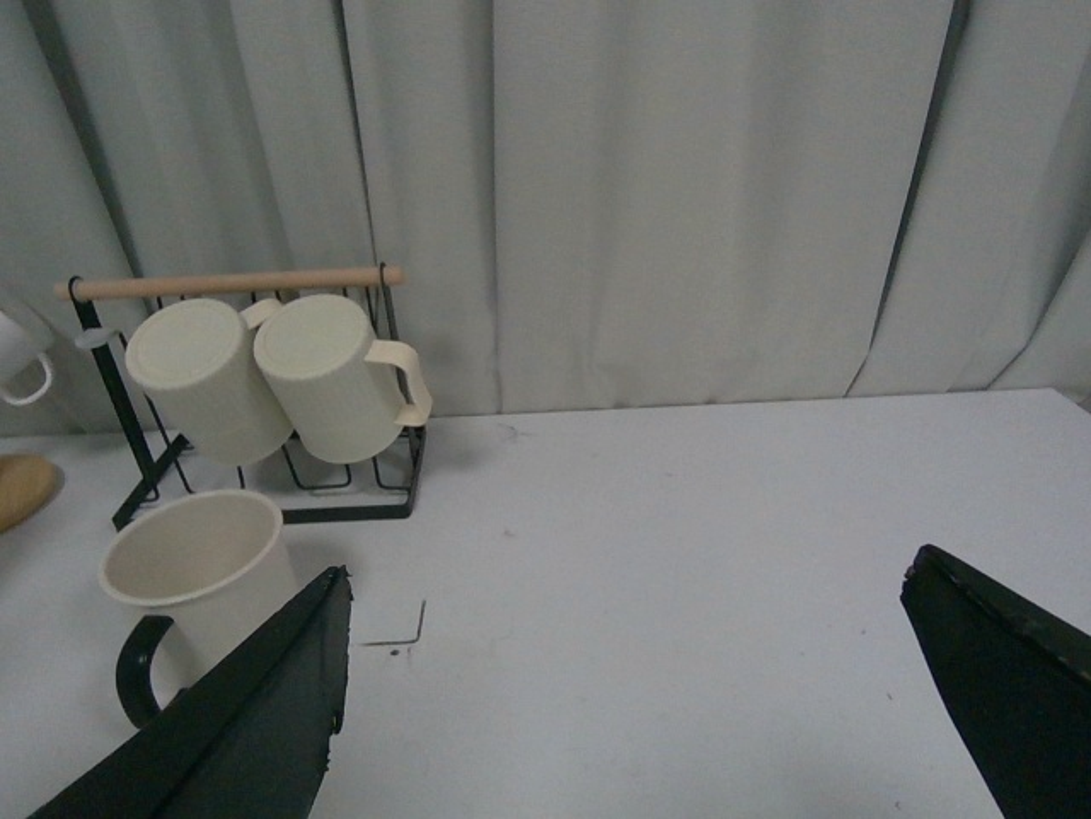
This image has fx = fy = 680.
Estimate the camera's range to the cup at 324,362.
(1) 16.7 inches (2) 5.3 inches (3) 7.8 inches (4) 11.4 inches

(1)

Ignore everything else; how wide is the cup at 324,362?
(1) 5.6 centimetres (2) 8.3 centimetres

(2)

